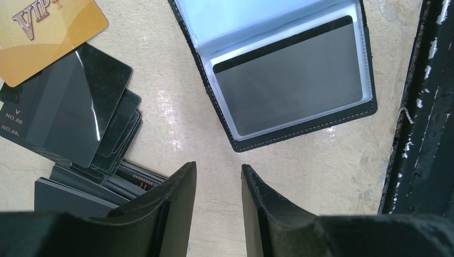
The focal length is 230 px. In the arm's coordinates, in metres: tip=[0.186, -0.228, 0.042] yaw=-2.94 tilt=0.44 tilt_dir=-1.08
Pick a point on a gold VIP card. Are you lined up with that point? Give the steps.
Gold VIP card: at (46, 26)
Where the gripper would land: (225, 143)
Offset right in the picture ≈ -0.116 m
Offset up in the picture ≈ 0.083 m
Picture right, in the arm's axes = (cos(yaw), sin(yaw)) = (cos(-2.94), sin(-2.94)) = (-0.980, -0.200)
Picture up, in the arm's axes = (-sin(yaw), cos(yaw)) = (0.200, -0.980)
Move = offset right × picture right + offset up × picture up = -0.116 × (-0.980, -0.200) + 0.083 × (0.200, -0.980) = (0.130, -0.058) m
Goal = tip + move = (0.186, -0.228) + (0.130, -0.058) = (0.316, -0.286) m
Distance to move = √(0.130² + (-0.058)²) = 0.142 m
Lined up (within 0.02 m)? 0.142 ≥ 0.02, so no
